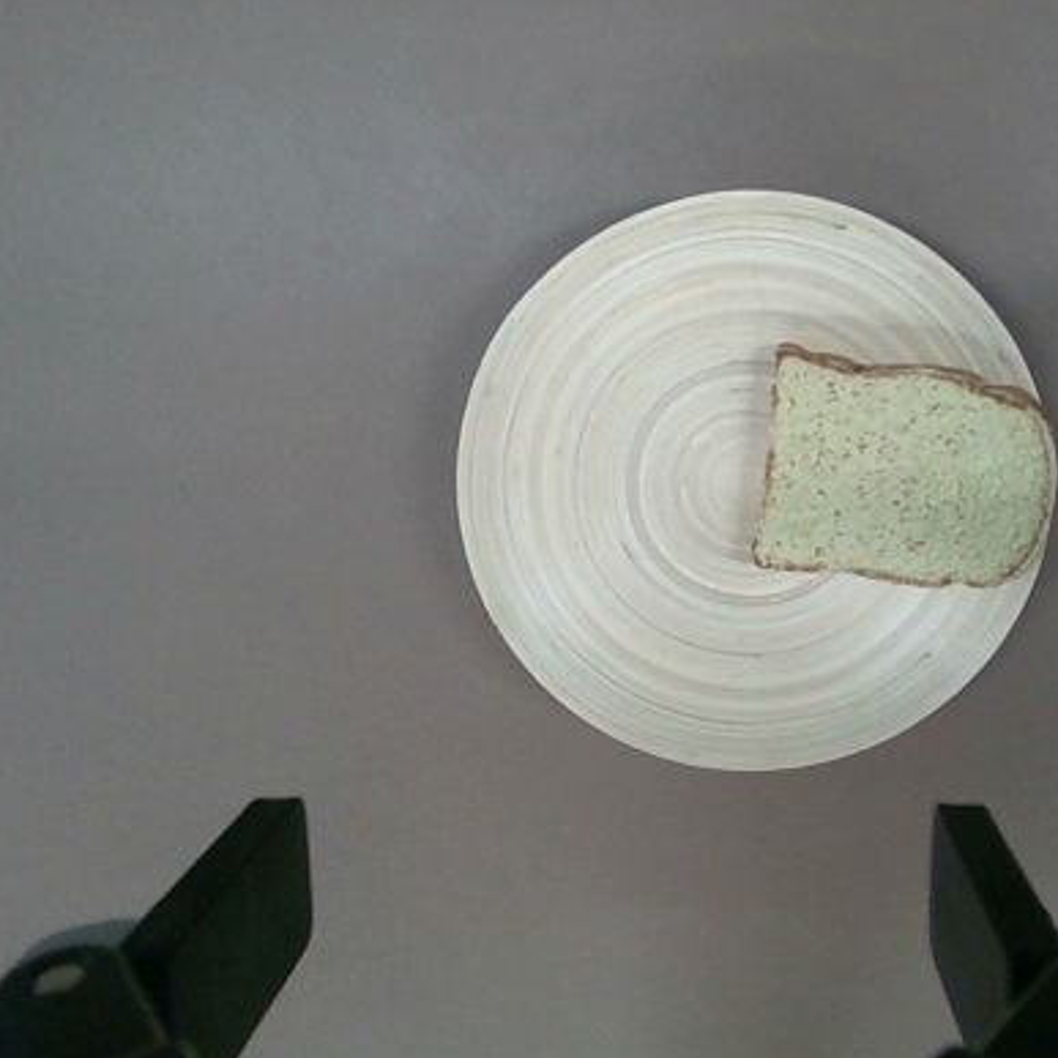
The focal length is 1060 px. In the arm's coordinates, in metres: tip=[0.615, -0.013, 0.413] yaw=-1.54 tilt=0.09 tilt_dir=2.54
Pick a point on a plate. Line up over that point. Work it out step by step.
Plate: at (613, 438)
Spot straight below the gripper: (708, 459)
Error right in the picture: about -0.050 m
Error up in the picture: about 0.014 m
Picture right, in the arm's axes = (cos(yaw), sin(yaw)) = (cos(-1.54), sin(-1.54)) = (0.031, -1.000)
Picture up, in the arm's axes = (-sin(yaw), cos(yaw)) = (1.000, 0.031)
Move = error right * picture right + error up * picture up = -0.050 * (0.031, -1.000) + 0.014 * (1.000, 0.031) = (0.012, 0.050) m
New position = tip + move = (0.615, -0.013) + (0.012, 0.050) = (0.627, 0.037) m
Length of the move = sqrt(0.012^2 + 0.050^2) = 0.051 m
Lined up to begin with (within 0.02 m)? 0.051 >= 0.02, so no
